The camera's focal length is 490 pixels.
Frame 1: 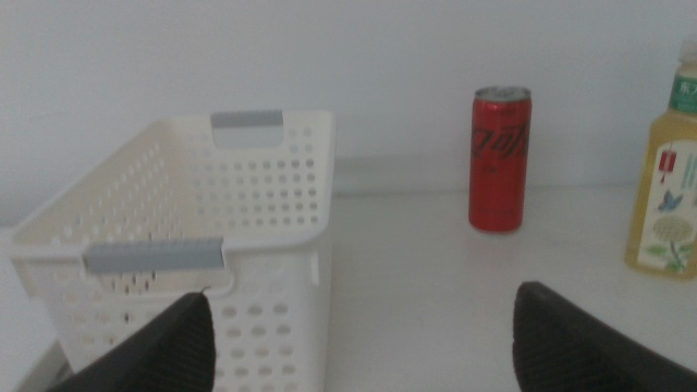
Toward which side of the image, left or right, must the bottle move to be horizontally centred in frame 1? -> left
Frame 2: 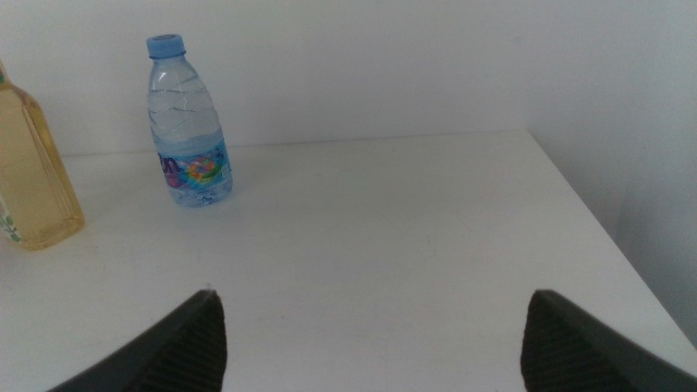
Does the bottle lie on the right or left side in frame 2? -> left
